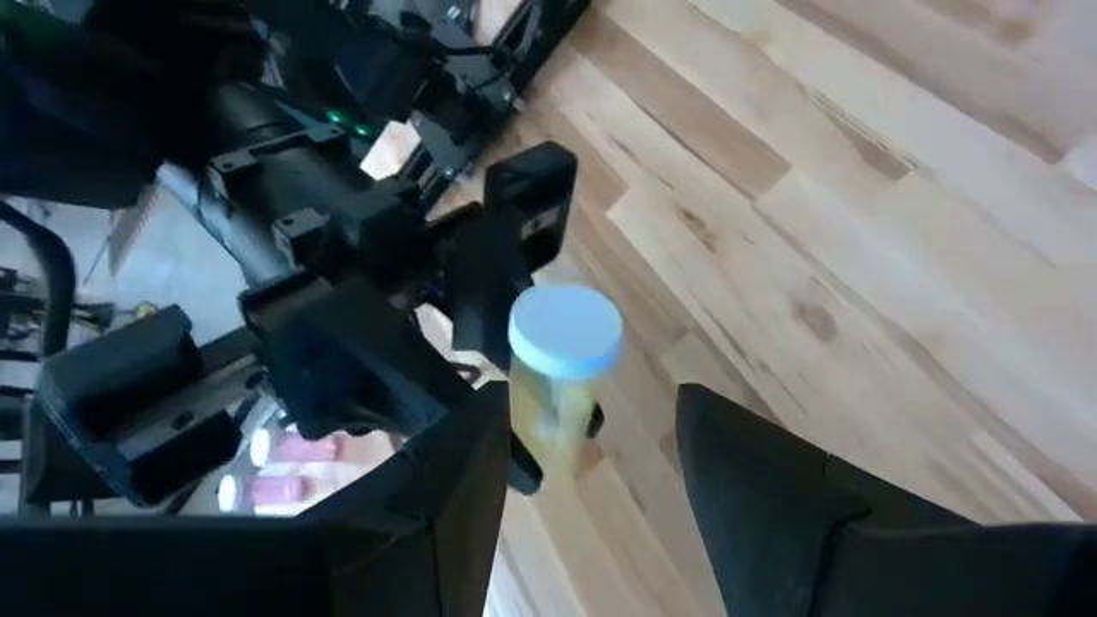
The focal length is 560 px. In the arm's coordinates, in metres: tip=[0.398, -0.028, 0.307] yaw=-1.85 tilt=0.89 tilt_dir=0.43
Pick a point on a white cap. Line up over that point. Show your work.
White cap: pixel (568, 326)
Spot straight below the gripper: (891, 452)
Error right in the picture ≈ -0.015 m
Error up in the picture ≈ 0.022 m
Picture right, in the arm's axes = (cos(yaw), sin(yaw)) = (cos(-1.85), sin(-1.85)) = (-0.276, -0.961)
Picture up, in the arm's axes = (-sin(yaw), cos(yaw)) = (0.961, -0.276)
Move = error right · picture right + error up · picture up = -0.015 · (-0.276, -0.961) + 0.022 · (0.961, -0.276) = (0.025, 0.008) m
Goal = tip + move = (0.398, -0.028) + (0.025, 0.008) = (0.423, -0.020) m
Length of the move = √(0.025² + 0.008²) = 0.026 m
Lined up to begin with (within 0.02 m)? 0.026 ≥ 0.02, so no
